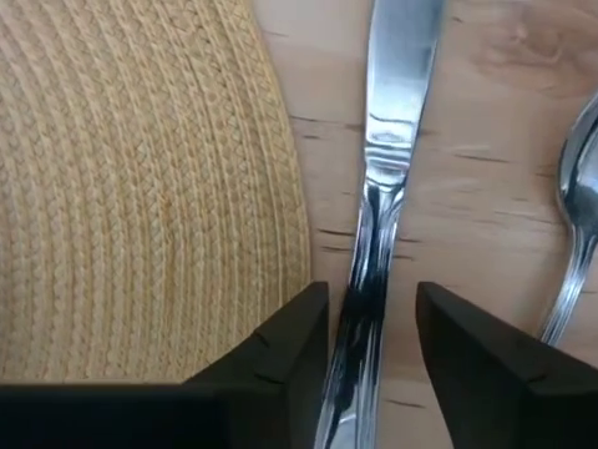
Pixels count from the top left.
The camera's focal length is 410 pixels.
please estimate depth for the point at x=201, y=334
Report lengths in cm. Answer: Somewhere near 11.2 cm.
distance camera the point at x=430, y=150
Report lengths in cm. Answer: Estimated at 11.2 cm.
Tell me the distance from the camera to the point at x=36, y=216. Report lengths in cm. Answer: Its depth is about 11.2 cm.
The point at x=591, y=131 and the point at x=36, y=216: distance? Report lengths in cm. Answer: I get 14.9 cm.
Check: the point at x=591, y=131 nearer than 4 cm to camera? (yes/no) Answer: No
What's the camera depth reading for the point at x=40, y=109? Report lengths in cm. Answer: 11.2 cm or so.
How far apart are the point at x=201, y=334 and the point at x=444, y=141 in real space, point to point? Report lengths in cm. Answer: It's about 8.7 cm.
